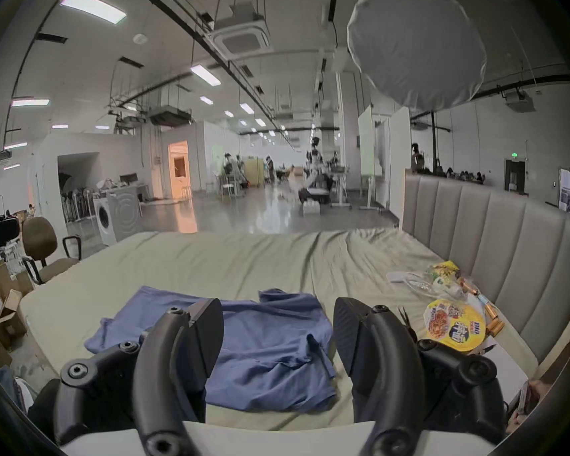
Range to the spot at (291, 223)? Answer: ~10.1ft
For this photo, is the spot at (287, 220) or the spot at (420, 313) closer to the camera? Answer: the spot at (420, 313)
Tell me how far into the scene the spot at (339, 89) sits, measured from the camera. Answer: ~16.3ft
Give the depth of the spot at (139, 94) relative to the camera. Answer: ~11.9ft
